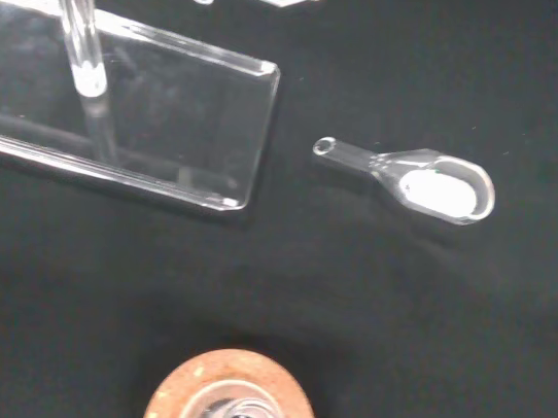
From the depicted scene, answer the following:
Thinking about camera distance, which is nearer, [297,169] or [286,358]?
[286,358]

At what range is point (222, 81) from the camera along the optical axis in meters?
0.369

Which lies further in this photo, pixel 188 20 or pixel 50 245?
pixel 188 20

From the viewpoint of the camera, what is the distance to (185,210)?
0.341m

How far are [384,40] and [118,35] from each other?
6.46 inches

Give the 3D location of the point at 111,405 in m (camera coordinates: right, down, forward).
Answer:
(-0.080, 0.094, 0.305)

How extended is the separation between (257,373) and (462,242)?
0.488 ft

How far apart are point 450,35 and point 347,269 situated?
17.7 centimetres

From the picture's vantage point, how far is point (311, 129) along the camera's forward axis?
37.2cm

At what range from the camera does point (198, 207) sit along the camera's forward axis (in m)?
0.343

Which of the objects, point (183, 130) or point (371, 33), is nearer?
point (183, 130)

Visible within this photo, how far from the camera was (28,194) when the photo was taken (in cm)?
32.8

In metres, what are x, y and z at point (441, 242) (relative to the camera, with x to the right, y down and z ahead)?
(0.094, 0.019, 0.364)

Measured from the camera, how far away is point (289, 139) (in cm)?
36.7

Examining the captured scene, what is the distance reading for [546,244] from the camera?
1.235ft

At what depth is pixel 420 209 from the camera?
0.367 meters

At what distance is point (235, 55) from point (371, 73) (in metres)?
0.085
